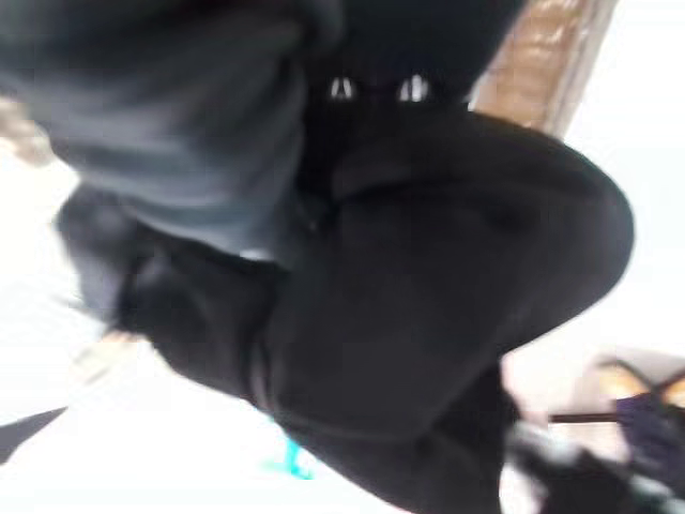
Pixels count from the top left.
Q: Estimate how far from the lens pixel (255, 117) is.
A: Around 2.8 inches.
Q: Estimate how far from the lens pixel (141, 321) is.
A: Around 5.4 inches.
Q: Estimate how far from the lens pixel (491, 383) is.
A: Around 7.2 inches.
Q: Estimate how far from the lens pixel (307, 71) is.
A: Around 4.0 inches.
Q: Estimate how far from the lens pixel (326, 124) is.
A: Around 4.2 inches.
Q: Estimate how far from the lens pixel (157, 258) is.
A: Around 5.4 inches.
